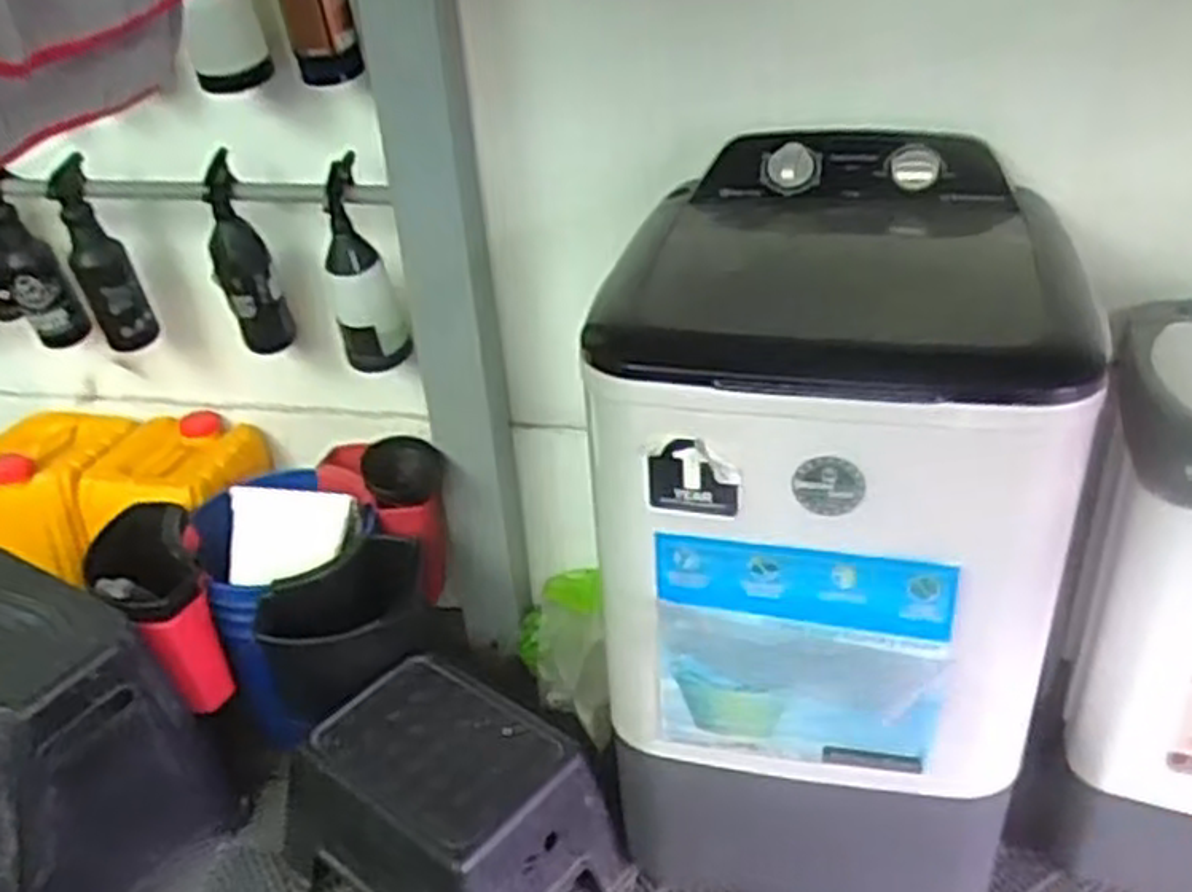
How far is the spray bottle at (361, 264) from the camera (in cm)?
152.1
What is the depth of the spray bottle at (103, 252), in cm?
161.6
